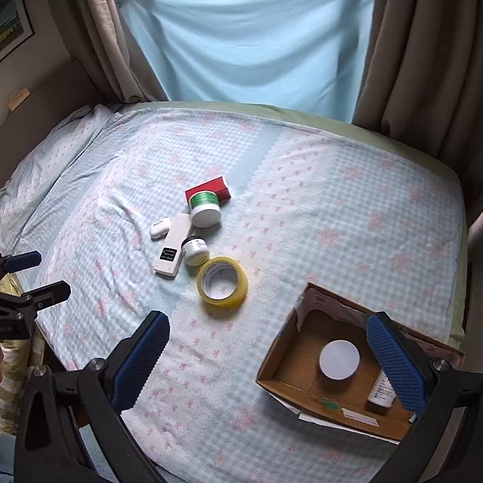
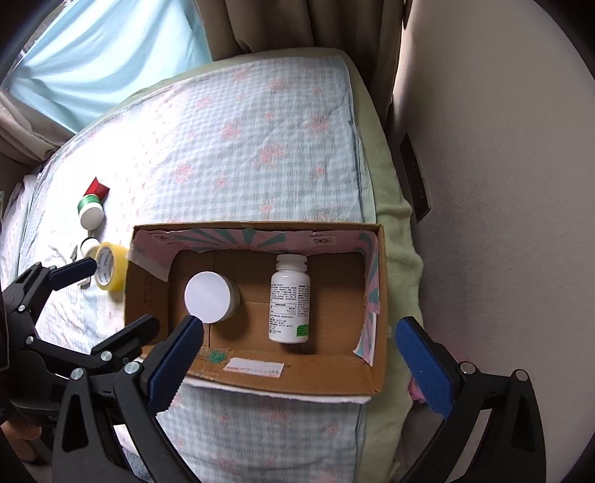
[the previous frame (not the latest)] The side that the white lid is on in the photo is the right.
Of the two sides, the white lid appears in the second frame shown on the left.
